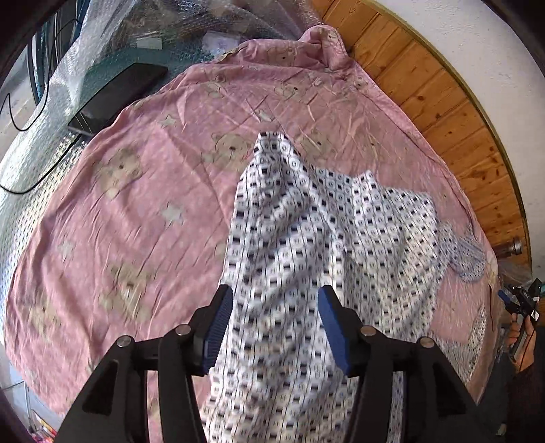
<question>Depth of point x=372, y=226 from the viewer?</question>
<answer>In camera coordinates, point x=372, y=226 has a depth of 26 cm.</answer>
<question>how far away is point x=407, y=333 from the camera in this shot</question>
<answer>Point x=407, y=333 sits 23 cm from the camera.</answer>
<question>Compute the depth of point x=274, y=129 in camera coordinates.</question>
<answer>From the viewpoint of this photo, point x=274, y=129 is 26 cm away.</answer>
